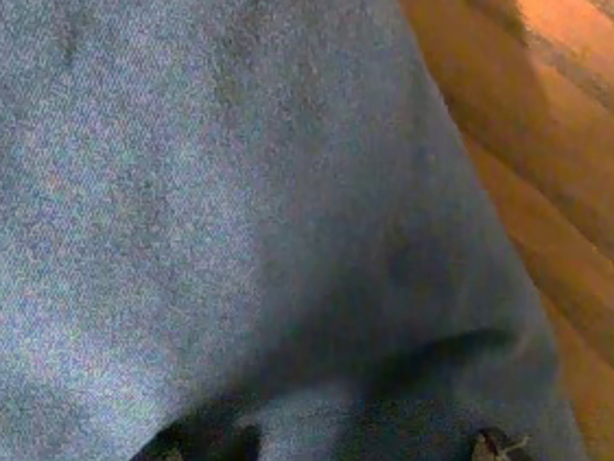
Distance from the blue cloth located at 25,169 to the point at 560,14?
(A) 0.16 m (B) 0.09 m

(B)

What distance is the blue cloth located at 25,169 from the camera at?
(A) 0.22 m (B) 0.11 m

(B)

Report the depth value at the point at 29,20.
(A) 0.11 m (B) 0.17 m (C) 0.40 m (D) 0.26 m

(A)

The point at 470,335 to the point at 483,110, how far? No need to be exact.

0.04 m

